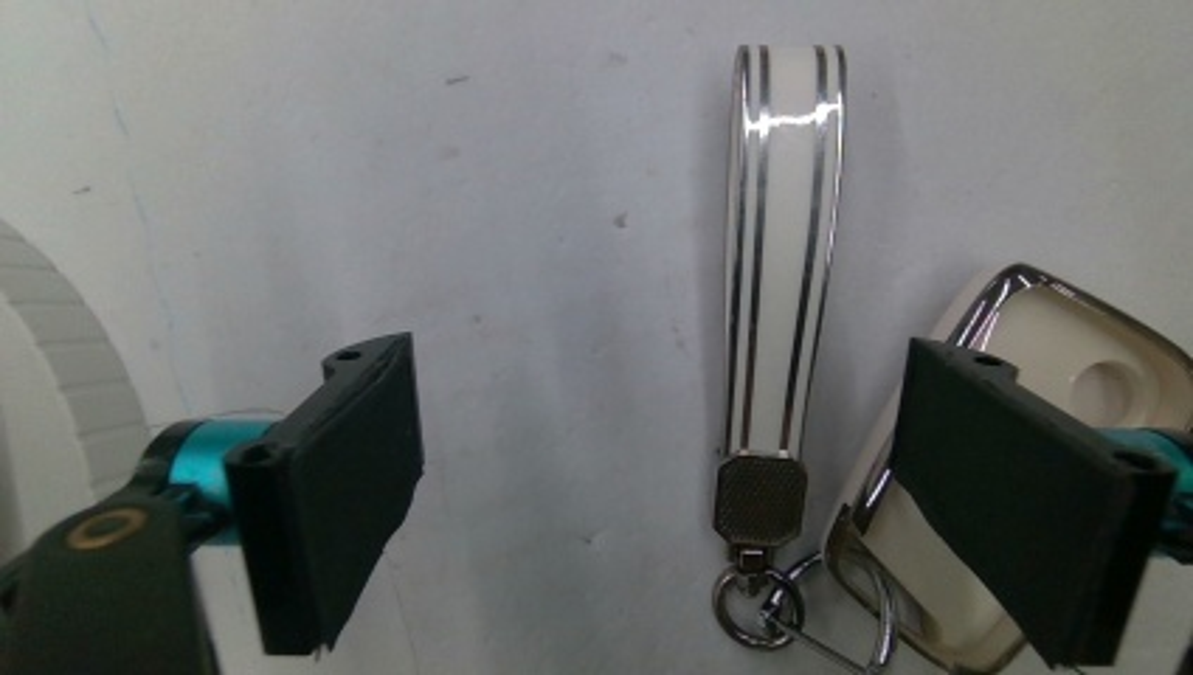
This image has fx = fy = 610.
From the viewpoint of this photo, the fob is 0.10 m away.
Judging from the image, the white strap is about 0.07 m long.
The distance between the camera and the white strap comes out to 0.10 m.
